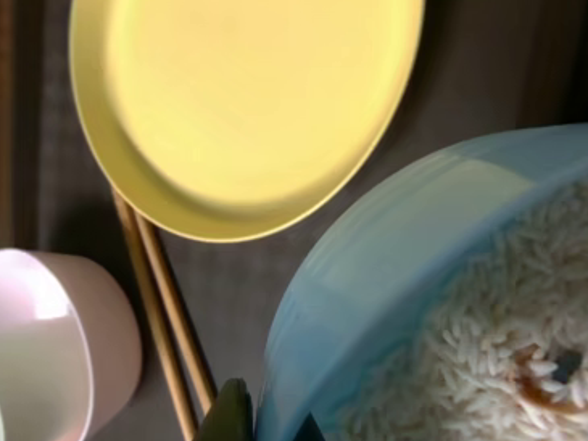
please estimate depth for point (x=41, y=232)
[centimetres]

It's about 32.8 centimetres away.

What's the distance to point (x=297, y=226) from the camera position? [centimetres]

Point (x=297, y=226) sits about 23.4 centimetres away.

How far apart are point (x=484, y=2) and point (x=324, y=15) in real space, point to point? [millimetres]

It comes to 60 millimetres.

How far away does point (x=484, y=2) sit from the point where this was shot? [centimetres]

About 18.8 centimetres from the camera.

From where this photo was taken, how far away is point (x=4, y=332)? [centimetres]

It's roughly 25.2 centimetres from the lens.

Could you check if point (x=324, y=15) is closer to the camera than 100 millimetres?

No

